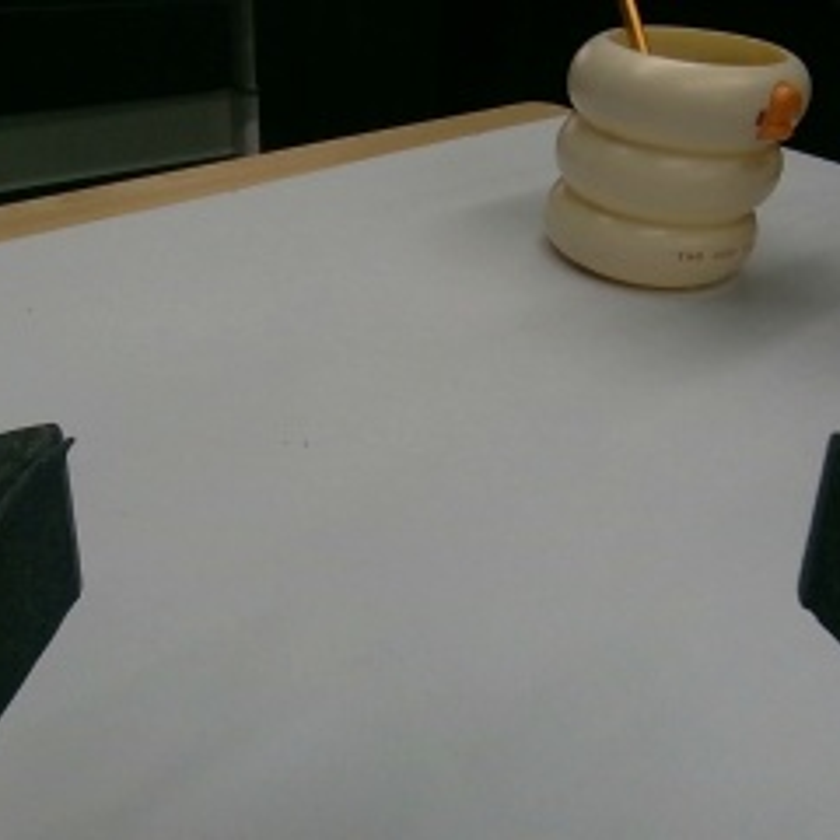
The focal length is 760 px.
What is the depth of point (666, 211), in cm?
33.4
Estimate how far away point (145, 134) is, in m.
1.712
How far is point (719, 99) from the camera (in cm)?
30.4
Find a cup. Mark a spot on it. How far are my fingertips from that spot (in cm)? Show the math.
Where the fingertips would meet: at (426, 471), depth ≈ 11.4 cm
Cup: at (680, 159), depth ≈ 32.2 cm
Forward = object depth - fingertip depth = 32.2 - 11.4 = 20.8 cm
Right of the fingertips ≈ 12.6 cm
Down from the fingertips ≈ -11.9 cm
Straight-line distance = sqrt(forward^2 + right^2 + down^2) = sqrt(20.8^2 + 12.6^2 + (-11.9)^2) = 27.1 cm
